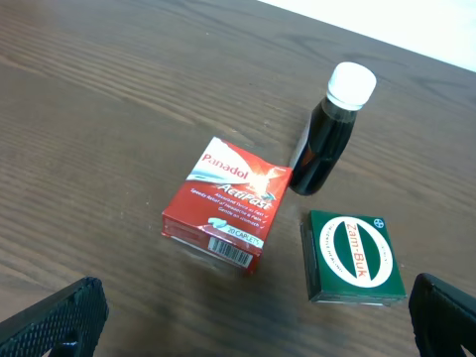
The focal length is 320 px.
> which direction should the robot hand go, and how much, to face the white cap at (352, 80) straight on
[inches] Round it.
right: 3 inches and up: 1 inch
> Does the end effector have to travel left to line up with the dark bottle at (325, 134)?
no
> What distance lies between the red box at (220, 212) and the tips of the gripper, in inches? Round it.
5 inches
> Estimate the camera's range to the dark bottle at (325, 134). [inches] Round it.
9 inches
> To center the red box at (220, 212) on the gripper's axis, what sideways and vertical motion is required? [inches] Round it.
left: 1 inch and down: 2 inches
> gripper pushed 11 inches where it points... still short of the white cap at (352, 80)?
no
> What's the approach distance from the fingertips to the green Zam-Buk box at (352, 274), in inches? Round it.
4 inches
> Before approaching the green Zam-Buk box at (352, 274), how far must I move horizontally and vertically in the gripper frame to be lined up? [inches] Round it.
right: 3 inches and down: 3 inches
